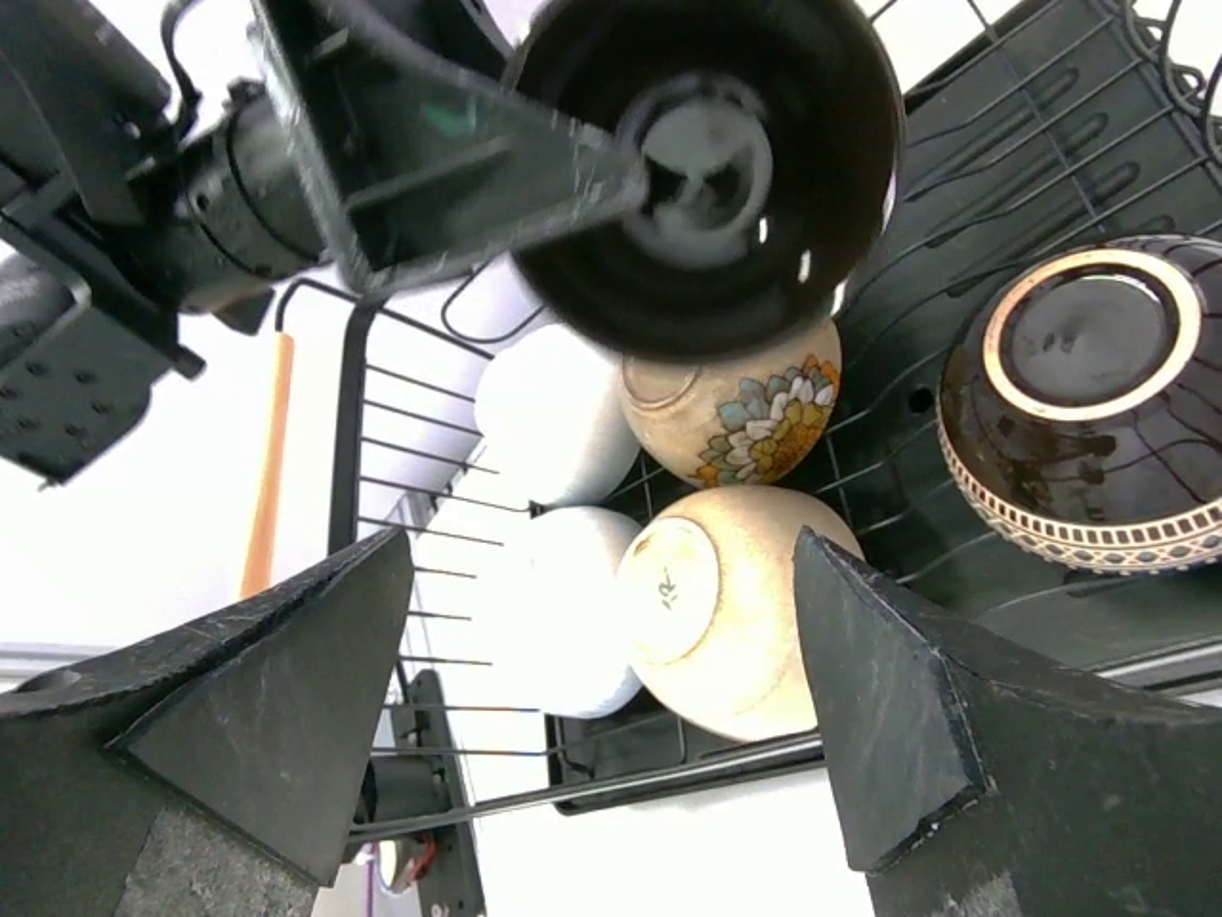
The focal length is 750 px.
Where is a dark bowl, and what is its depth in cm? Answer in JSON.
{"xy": [1079, 402], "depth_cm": 20.9}
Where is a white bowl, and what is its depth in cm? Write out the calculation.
Position in the image: (548, 616)
Edges: (558, 715), (561, 510)
Size in the image = sqrt((561 - 558)^2 + (715 - 510)^2) = 205 px
Real size: about 10.7 cm
Distance from the camera = focal length * real size / size in the image = 750 * 10.7 / 205 = 39.1 cm
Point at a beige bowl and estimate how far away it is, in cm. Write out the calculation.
Position in the image: (707, 574)
Edges: (696, 725), (758, 488)
Size in the image = sqrt((758 - 696)^2 + (725 - 488)^2) = 245 px
Real size: about 10.1 cm
Distance from the camera = focal length * real size / size in the image = 750 * 10.1 / 245 = 30.9 cm
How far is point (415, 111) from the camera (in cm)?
20.3
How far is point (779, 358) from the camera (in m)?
0.34
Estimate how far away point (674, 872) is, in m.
0.43
